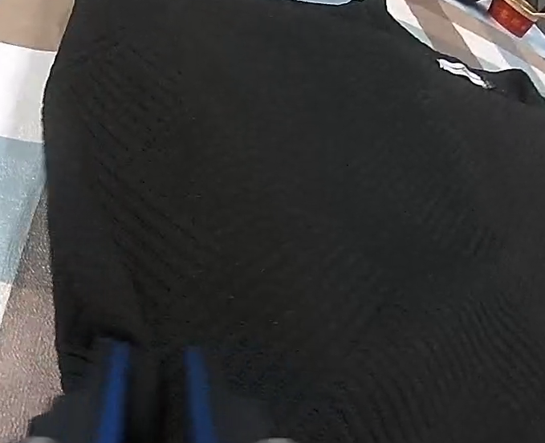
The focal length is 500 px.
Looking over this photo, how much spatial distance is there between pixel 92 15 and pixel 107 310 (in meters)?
0.153

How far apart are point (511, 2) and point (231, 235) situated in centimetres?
108.7

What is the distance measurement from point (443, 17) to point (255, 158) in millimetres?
423

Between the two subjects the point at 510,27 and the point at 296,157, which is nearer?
the point at 296,157

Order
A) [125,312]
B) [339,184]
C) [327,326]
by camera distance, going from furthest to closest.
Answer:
[339,184] > [327,326] > [125,312]

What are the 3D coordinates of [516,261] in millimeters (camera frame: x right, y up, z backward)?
(128, -19, -232)

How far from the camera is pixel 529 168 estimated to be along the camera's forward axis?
11.64 inches

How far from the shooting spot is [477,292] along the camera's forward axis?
0.677 ft

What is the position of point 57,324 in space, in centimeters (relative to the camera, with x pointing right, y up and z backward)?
(-5.5, -2.7, -11.8)

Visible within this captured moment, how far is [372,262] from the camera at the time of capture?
0.616ft

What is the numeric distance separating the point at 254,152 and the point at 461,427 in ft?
0.435

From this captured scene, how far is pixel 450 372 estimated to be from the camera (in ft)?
0.572

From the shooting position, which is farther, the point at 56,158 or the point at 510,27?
the point at 510,27

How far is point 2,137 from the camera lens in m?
0.165

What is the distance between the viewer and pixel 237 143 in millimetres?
191

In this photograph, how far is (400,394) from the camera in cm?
15.9

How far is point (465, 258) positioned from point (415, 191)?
0.039 metres

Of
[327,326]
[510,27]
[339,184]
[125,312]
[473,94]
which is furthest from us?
[510,27]

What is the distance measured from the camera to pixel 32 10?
0.232 meters

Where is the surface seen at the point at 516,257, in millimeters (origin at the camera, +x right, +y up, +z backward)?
(129, -18, -234)

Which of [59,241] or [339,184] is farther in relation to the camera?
[339,184]

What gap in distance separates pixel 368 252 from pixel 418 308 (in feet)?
0.099

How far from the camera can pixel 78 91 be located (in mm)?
170
